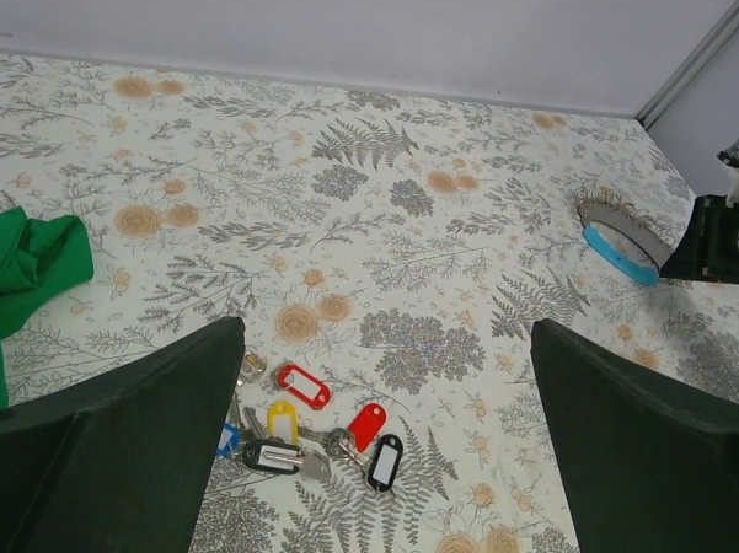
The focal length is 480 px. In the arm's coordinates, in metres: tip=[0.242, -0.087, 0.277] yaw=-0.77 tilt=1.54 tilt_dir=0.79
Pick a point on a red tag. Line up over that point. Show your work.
Red tag: at (373, 417)
Spot straight below the gripper: (281, 501)
Gap right in the image ≈ 0.068 m
Gap up in the image ≈ 0.070 m
Image right, in the arm's axes = (cos(yaw), sin(yaw)) = (cos(-0.77), sin(-0.77)) = (0.718, -0.696)
Image up, in the arm's axes = (-sin(yaw), cos(yaw)) = (0.696, 0.718)
Move = gap right * image right + gap up * image up = 0.068 * (0.718, -0.696) + 0.070 * (0.696, 0.718) = (0.098, 0.003) m
Goal = tip + move = (0.242, -0.087) + (0.098, 0.003) = (0.340, -0.084) m
Length of the move = sqrt(0.098^2 + 0.003^2) = 0.098 m
Lined up before the move (within 0.02 m)? 0.098 >= 0.02, so no
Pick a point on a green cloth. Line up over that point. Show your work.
Green cloth: at (44, 254)
Spot straight below the gripper: (281, 501)
Gap right in the image ≈ -0.214 m
Gap up in the image ≈ 0.163 m
Image right, in the arm's axes = (cos(yaw), sin(yaw)) = (cos(-0.77), sin(-0.77)) = (0.718, -0.696)
Image up, in the arm's axes = (-sin(yaw), cos(yaw)) = (0.696, 0.718)
Move = gap right * image right + gap up * image up = -0.214 * (0.718, -0.696) + 0.163 * (0.696, 0.718) = (-0.040, 0.266) m
Goal = tip + move = (0.242, -0.087) + (-0.040, 0.266) = (0.202, 0.179) m
Length of the move = sqrt((-0.040)^2 + 0.266^2) = 0.269 m
Lined up before the move (within 0.02 m)? 0.269 >= 0.02, so no
